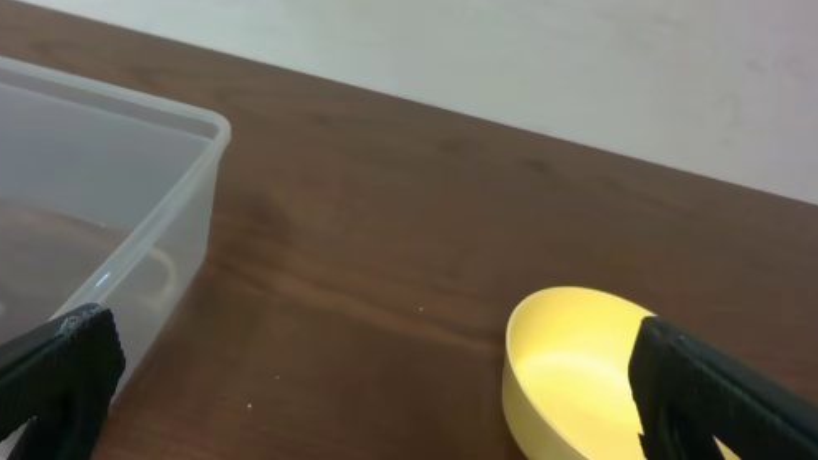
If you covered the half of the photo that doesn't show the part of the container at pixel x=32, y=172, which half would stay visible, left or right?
left

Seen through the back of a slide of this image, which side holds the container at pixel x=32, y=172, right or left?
right

